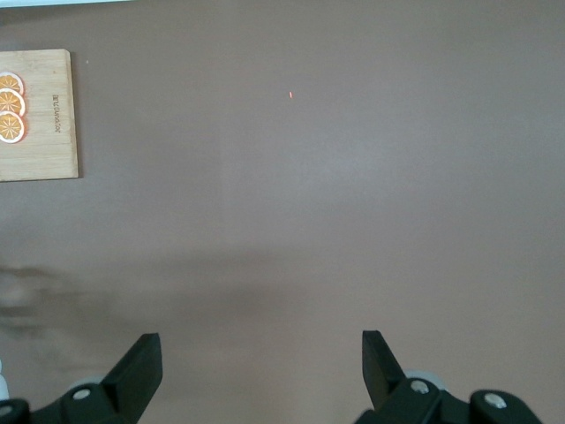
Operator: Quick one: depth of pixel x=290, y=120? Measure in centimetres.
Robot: 64.5 centimeters
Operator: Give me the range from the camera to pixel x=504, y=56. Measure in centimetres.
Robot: 63.2 centimeters
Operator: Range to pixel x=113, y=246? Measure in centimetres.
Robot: 66.2 centimeters
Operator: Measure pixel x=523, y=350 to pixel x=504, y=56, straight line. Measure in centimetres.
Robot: 56.2 centimeters
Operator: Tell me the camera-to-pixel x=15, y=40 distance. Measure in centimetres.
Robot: 64.4 centimeters
